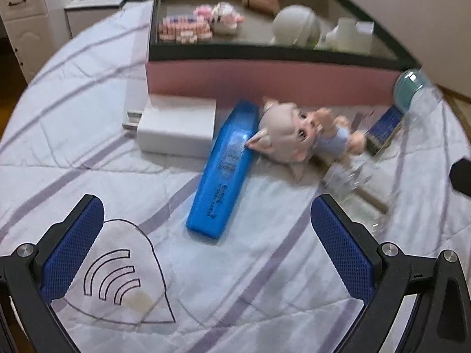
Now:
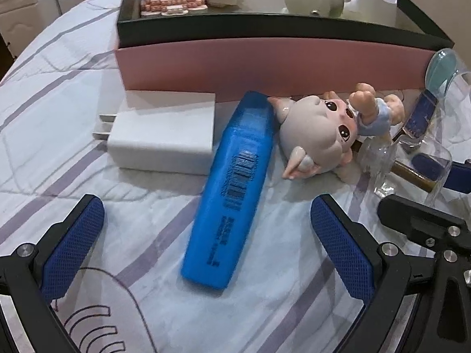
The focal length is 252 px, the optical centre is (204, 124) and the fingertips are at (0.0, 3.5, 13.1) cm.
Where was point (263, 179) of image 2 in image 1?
[249, 160]
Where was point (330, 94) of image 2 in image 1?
[302, 106]
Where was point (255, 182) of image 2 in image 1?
[243, 161]
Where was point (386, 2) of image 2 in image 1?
[363, 31]
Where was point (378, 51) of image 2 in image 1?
[351, 72]
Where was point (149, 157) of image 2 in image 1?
[167, 143]
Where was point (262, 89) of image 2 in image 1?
[252, 98]
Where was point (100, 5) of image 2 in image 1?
[121, 24]
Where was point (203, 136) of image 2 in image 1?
[206, 129]
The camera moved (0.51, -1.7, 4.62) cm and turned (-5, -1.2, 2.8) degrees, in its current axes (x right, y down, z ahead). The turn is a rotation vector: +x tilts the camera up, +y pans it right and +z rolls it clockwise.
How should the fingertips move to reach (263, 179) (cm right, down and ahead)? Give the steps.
Same point in image 1: (249, 160)
Lens distortion: small
With the camera's turn undone = (249, 160) rotated by (5, 1.2, -2.8) degrees = (255, 136)
Parallax in y = 136 - 179 = -43 px
Pixels from centre = 136 - 124 = 12 px
Depth = (focal length · move down - pixels from centre · move ahead) / parallax = (252 · (-1.7) - 12 · 4.62) / (-43) = (-428.4 - 55.44) / (-43) = -483.84 / (-43) = 11.3 cm
Right of the camera = (x - centre x) · depth / focal length = (263 - 204) · 11.3 / 252 = 2.6 cm
Down from the camera = (y - centre y) · depth / focal length = (179 - 124) · 11.3 / 252 = 2.5 cm
From the fingertips = (right, down, depth) - fingertips = (2.6, 2.5, 11.3) - (0.0, 3.5, 13.1) = (2.6, -1.0, -1.8) cm
Between the fingers? maybe
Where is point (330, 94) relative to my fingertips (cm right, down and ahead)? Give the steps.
Same point in image 1: (302, 106)
Lens distortion: too large to triangulate
Estimated depth ≈ 13.8 cm
Right of the camera ≈ 7.6 cm
Down from the camera ≈ -1.8 cm
From the fingertips = (right, down, depth) - fingertips = (7.6, -1.8, 13.8) - (0.0, 3.5, 13.1) = (7.6, -5.3, 0.7) cm
Between the fingers? no
